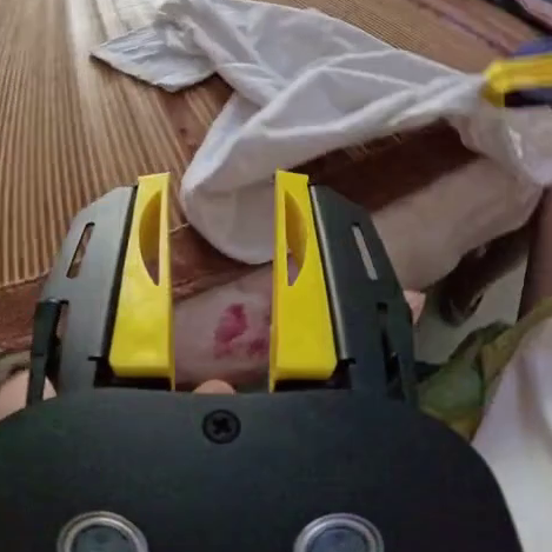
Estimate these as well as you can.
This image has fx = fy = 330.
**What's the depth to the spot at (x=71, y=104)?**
About 41.3 cm

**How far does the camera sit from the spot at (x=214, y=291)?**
About 32.7 cm

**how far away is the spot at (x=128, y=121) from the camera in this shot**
About 40.6 cm

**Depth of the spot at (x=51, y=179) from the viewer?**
About 35.3 cm

